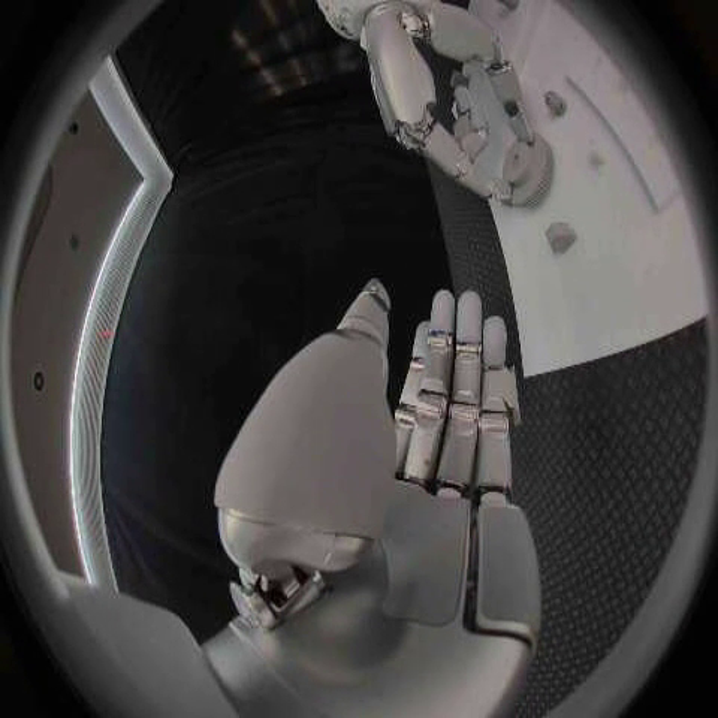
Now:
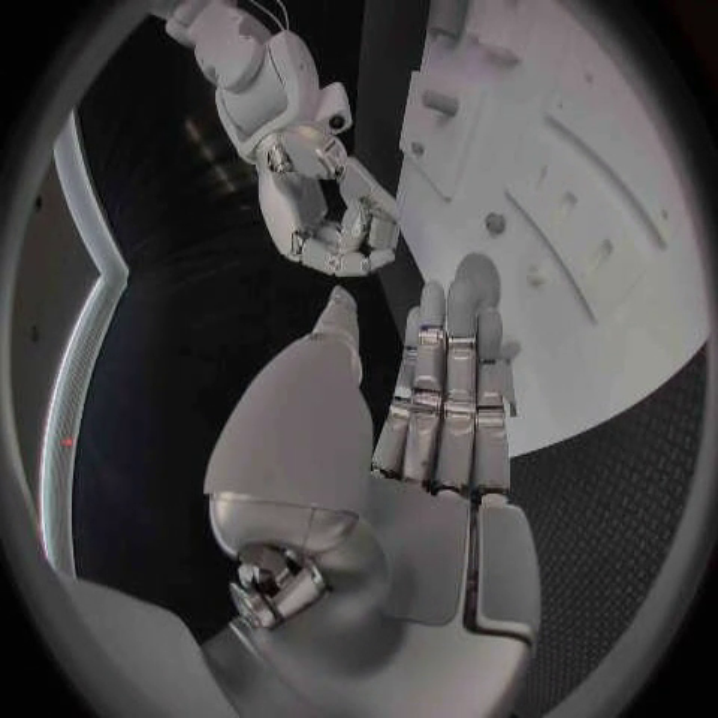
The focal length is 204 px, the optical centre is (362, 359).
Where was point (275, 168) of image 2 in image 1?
moved
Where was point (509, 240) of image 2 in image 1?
[568, 120]
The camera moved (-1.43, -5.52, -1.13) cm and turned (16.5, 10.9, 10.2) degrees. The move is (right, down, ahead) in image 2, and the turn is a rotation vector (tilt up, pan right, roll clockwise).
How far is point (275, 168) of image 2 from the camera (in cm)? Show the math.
Match in image 1: it moved, so can't triangulate
Depth ≈ 14.2 cm
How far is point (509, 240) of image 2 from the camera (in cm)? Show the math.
Match in image 1: (568, 120)
Lens distortion: too large to triangulate
Depth ≈ 12.9 cm
